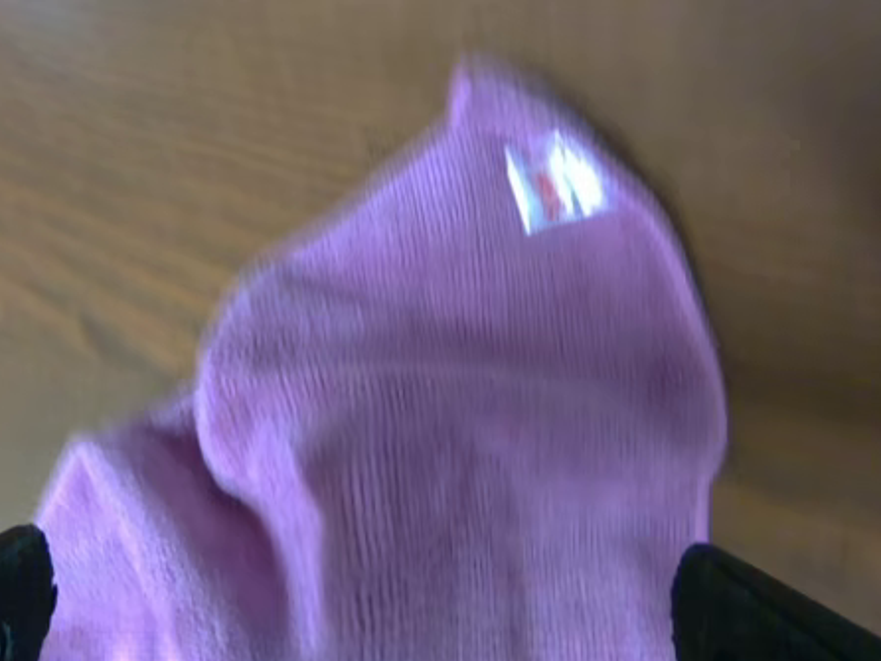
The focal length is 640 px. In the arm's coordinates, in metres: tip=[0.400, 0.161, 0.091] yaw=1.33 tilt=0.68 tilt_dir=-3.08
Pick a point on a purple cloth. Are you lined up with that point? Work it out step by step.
Purple cloth: pixel (380, 531)
Spot straight below the gripper: (436, 541)
Offset right in the picture: about -0.015 m
Offset up in the picture: about 0.002 m
Picture right, in the arm's axes = (cos(yaw), sin(yaw)) = (cos(1.33), sin(1.33)) = (0.238, 0.971)
Picture up, in the arm's axes = (-sin(yaw), cos(yaw)) = (-0.971, 0.238)
Move = offset right * picture right + offset up * picture up = -0.015 * (0.238, 0.971) + 0.002 * (-0.971, 0.238) = (-0.006, -0.014) m
Goal = tip + move = (0.400, 0.161) + (-0.006, -0.014) = (0.394, 0.147) m
Distance to move = sqrt((-0.006)^2 + (-0.014)^2) = 0.015 m
Lined up (within 0.02 m)? 0.015 < 0.02, so yes
